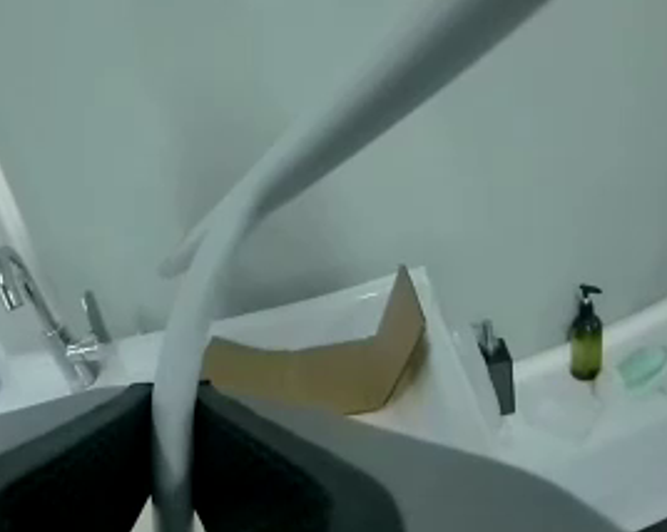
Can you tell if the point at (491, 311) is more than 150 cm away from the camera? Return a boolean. False
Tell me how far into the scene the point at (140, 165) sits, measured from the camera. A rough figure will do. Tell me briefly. Roughly 60 cm from the viewpoint.
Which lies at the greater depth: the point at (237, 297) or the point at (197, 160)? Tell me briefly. the point at (237, 297)
